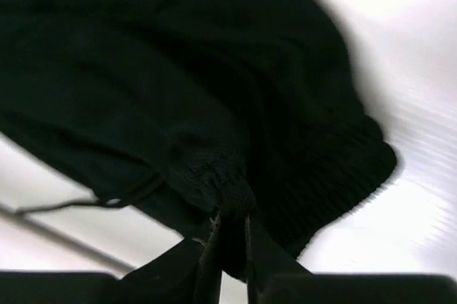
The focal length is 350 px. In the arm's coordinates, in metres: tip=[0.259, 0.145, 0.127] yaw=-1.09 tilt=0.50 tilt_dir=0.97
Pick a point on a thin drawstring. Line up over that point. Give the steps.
Thin drawstring: pixel (91, 203)
Spot straight below the gripper: (240, 202)
Error right in the picture ≈ -0.172 m
Error up in the picture ≈ -0.083 m
Picture right, in the arm's axes = (cos(yaw), sin(yaw)) = (cos(-1.09), sin(-1.09)) = (0.462, -0.887)
Picture up, in the arm's axes = (-sin(yaw), cos(yaw)) = (0.887, 0.462)
Move = error right * picture right + error up * picture up = -0.172 * (0.462, -0.887) + (-0.083) * (0.887, 0.462) = (-0.153, 0.114) m
Target = tip + move = (0.259, 0.145) + (-0.153, 0.114) = (0.106, 0.259) m
Distance to move = sqrt((-0.153)^2 + 0.114^2) = 0.191 m
Already lined up (within 0.02 m)? 0.191 >= 0.02, so no
